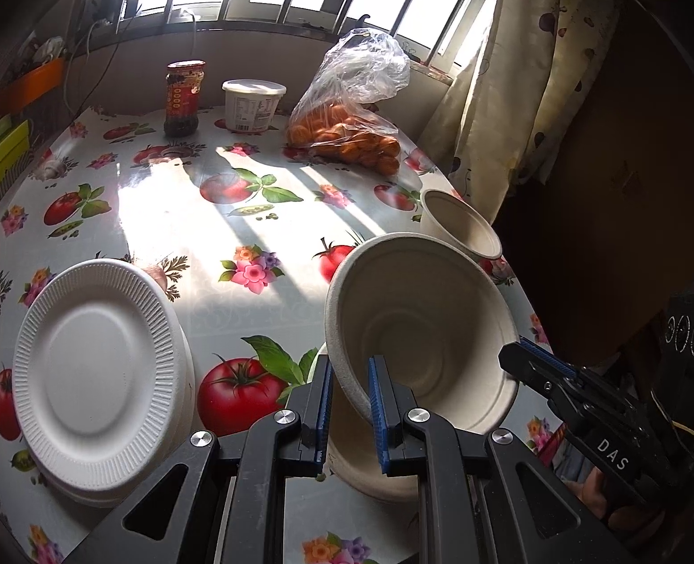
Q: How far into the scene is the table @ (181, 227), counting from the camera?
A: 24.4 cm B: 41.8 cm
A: A
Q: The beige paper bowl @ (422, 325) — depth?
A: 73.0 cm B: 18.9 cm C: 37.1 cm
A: B
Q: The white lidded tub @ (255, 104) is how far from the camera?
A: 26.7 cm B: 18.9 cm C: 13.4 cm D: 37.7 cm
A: D
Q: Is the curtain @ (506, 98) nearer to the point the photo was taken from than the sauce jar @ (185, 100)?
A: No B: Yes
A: A
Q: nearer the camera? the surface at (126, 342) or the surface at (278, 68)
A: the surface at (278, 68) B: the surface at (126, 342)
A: B
